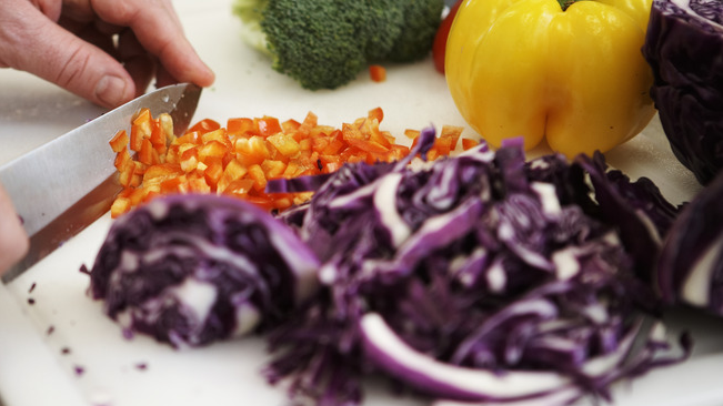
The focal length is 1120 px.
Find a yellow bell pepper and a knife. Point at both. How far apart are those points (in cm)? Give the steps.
Yellow bell pepper: pixel (554, 54), depth ≈ 49.5 cm
Knife: pixel (79, 172), depth ≈ 48.8 cm
Gap in the image plane ≈ 21.5 cm
Depth gap = 49.5 - 48.8 = 0.7 cm
Distance = sqrt(gap in the image plane^2 + depth gap^2) = sqrt(21.5^2 + 0.7^2) = 21.5 cm
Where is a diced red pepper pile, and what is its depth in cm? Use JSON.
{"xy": [250, 154], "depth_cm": 49.6}
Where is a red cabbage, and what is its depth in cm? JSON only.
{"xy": [200, 270], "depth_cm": 39.3}
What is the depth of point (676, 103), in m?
0.465
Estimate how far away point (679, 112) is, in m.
0.466
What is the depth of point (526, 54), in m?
0.497
